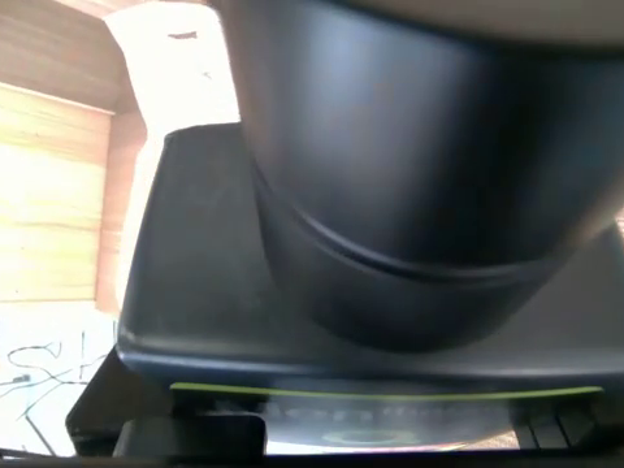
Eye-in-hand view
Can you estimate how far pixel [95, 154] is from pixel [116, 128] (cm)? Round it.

6 centimetres

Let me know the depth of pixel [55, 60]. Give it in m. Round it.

0.64 metres

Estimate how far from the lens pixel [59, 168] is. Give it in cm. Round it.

66 centimetres

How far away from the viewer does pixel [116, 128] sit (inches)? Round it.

28 inches

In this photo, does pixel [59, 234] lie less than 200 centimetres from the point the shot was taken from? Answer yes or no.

Yes

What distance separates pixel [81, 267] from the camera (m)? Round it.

0.69 metres

